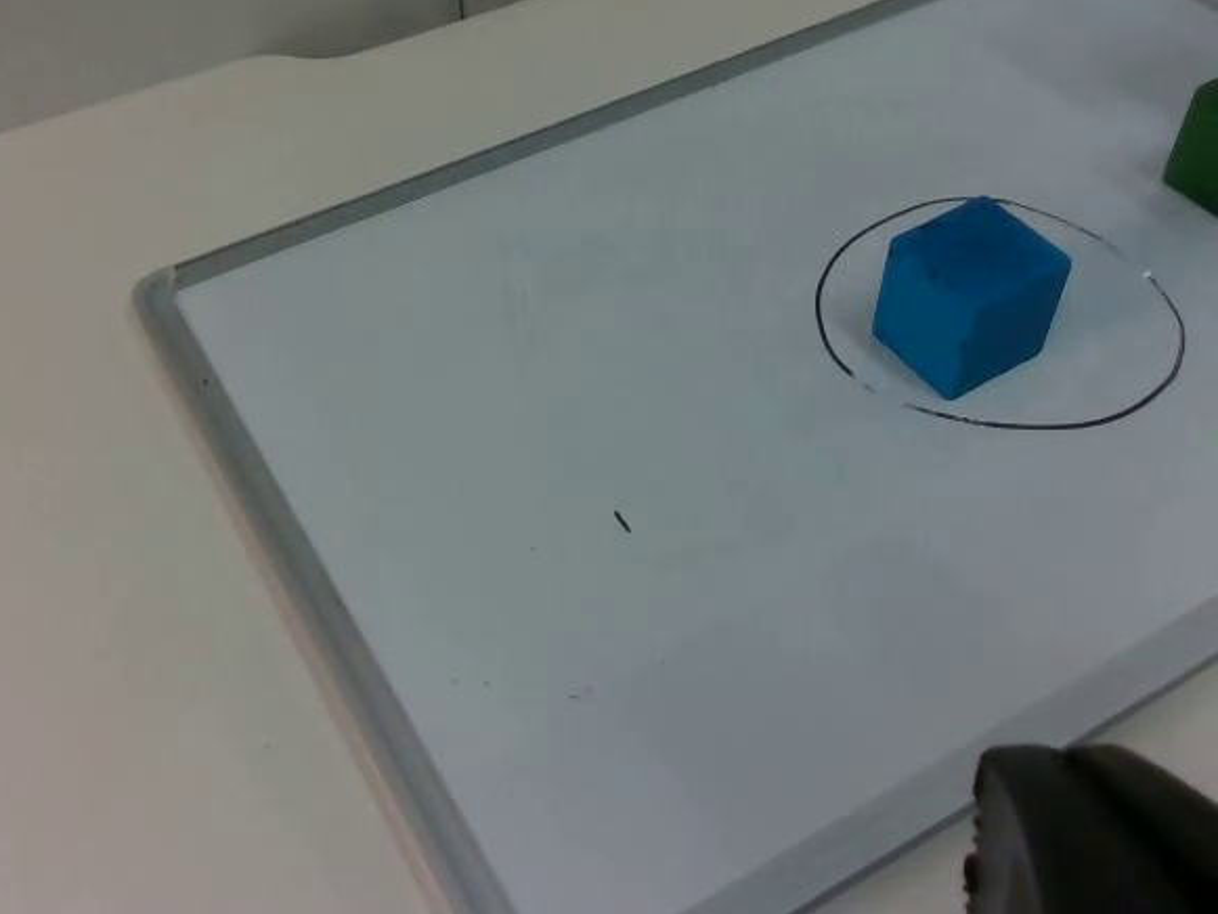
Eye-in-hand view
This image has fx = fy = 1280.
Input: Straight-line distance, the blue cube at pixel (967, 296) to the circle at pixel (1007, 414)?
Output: 5.7 centimetres
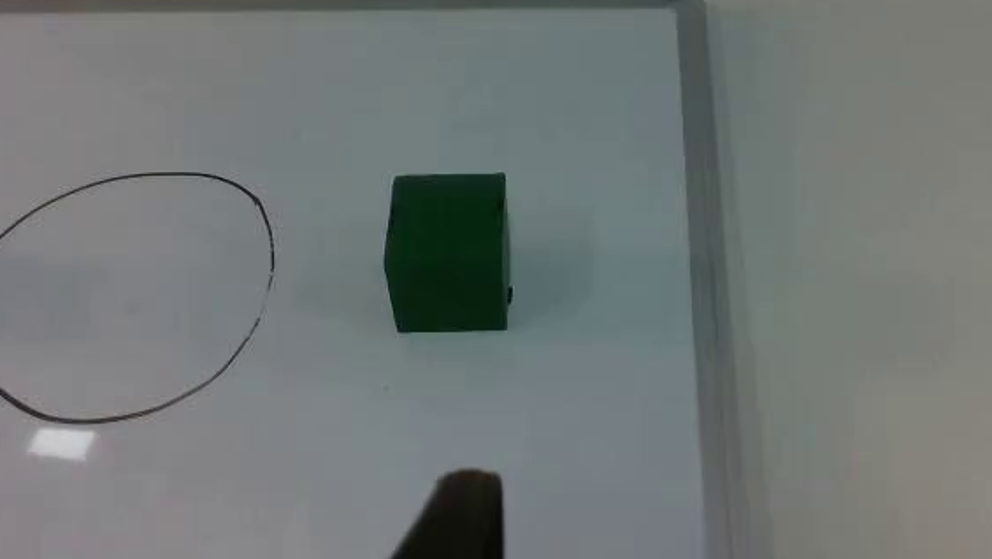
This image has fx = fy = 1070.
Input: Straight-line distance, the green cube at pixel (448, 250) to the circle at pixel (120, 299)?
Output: 16.7 centimetres
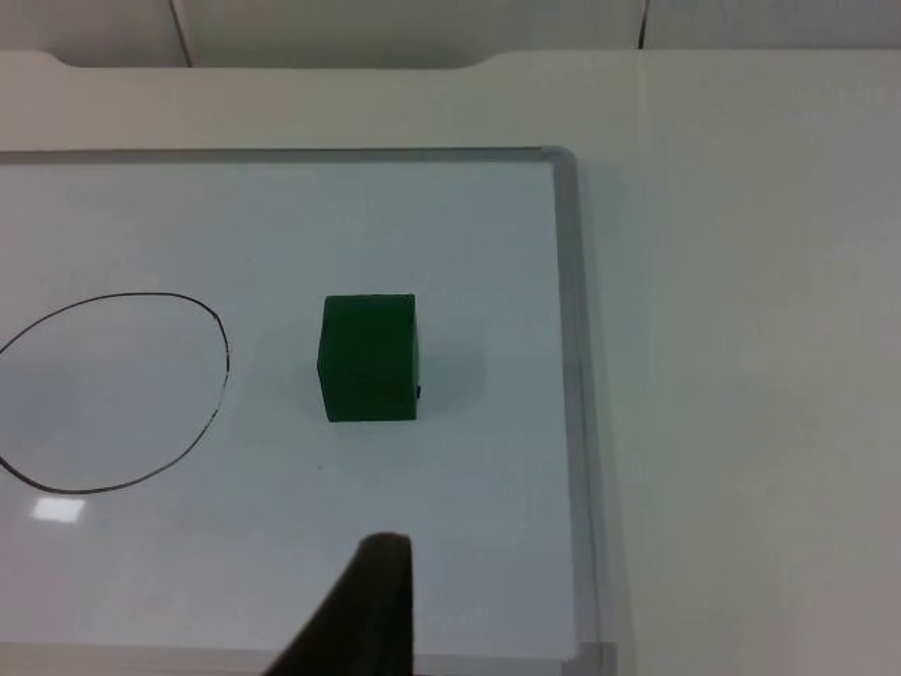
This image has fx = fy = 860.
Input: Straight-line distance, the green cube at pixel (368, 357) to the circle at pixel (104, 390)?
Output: 16.8 centimetres
